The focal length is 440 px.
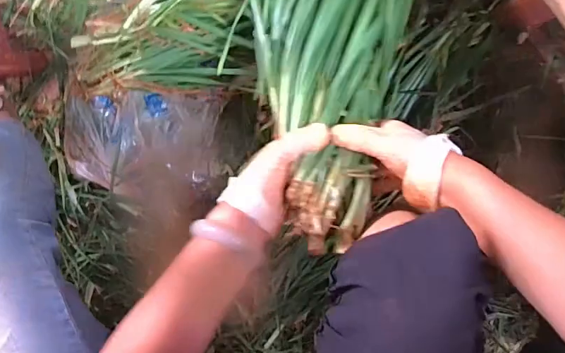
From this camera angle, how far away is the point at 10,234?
390 millimetres

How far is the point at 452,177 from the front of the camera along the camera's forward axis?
1.150ft

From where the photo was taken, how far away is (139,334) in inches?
13.26

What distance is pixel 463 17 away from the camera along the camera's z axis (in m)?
0.537

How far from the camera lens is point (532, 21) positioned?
48.4cm

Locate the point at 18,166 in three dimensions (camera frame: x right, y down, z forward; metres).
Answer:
(-0.347, -0.005, 0.499)

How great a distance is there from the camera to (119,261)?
0.805m

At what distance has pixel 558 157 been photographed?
0.597 m

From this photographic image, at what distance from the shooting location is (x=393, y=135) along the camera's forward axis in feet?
1.277

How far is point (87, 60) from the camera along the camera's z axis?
57.2cm

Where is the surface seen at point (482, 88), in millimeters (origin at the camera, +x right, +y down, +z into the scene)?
(316, -126, 617)
